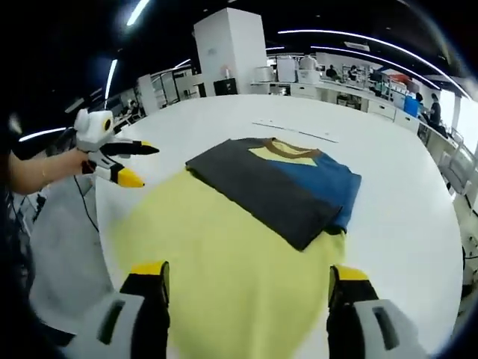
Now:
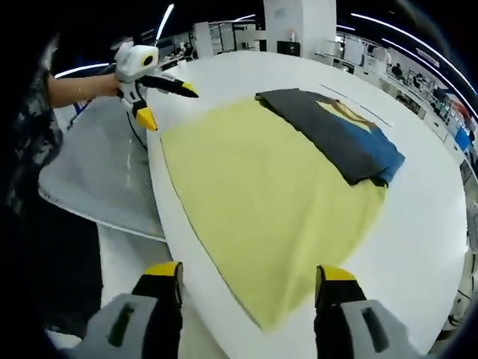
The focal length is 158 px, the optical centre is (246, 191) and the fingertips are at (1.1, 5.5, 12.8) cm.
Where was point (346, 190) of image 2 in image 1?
[295, 257]
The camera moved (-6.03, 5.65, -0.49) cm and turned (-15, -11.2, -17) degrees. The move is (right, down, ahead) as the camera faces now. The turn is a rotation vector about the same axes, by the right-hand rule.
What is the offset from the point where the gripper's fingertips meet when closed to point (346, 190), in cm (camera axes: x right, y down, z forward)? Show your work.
Same point in image 1: (295, 257)
Lens distortion: too large to triangulate
Depth: about 18.0 cm
Right of the camera: about 13.3 cm
Down from the camera: about -0.1 cm
Offset = (right, down, depth) - fingertips = (13.3, -0.1, 18.0) - (1.1, 5.5, 12.8) = (12.2, -5.6, 5.2) cm
Between the fingers? no
